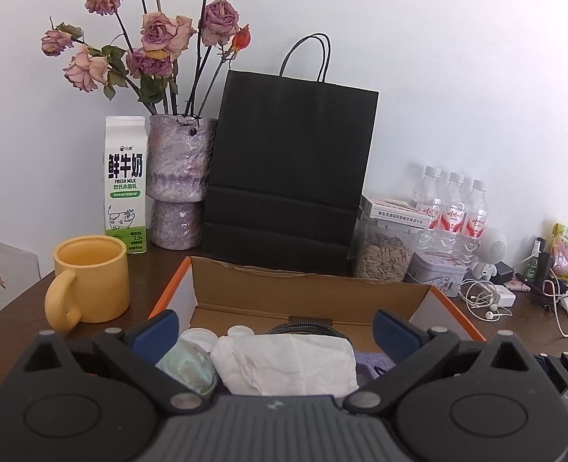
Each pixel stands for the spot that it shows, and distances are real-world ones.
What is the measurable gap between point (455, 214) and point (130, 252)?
63.2 centimetres

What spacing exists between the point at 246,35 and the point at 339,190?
0.915ft

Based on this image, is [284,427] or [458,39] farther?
[458,39]

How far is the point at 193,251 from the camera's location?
21.31 inches

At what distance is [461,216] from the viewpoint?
563 mm

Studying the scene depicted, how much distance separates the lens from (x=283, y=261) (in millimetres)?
528

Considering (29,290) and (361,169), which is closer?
(29,290)

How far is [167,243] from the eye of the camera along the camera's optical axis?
53.0cm

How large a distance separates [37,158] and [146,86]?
44.3 cm

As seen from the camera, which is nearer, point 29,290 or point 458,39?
point 29,290

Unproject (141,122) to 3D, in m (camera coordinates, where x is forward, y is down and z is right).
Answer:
(0.449, -0.183, -0.238)

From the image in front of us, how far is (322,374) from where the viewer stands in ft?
0.687

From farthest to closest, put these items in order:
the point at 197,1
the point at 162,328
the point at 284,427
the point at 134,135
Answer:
the point at 197,1 > the point at 134,135 > the point at 162,328 > the point at 284,427

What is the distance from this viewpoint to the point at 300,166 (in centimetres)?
48.6

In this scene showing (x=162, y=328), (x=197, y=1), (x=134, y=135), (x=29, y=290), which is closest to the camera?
(x=162, y=328)

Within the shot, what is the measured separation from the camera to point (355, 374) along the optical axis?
0.214 metres

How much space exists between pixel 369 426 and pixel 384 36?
25.86 inches

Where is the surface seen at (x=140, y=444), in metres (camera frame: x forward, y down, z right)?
(0.041, 0.039, -0.026)

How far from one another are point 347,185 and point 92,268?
38.8 cm

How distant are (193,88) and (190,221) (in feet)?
0.769

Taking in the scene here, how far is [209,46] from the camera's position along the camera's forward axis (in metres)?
0.387

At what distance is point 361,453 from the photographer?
1.67 inches

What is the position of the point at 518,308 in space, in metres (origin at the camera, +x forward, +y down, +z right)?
(0.499, 0.163, 0.508)
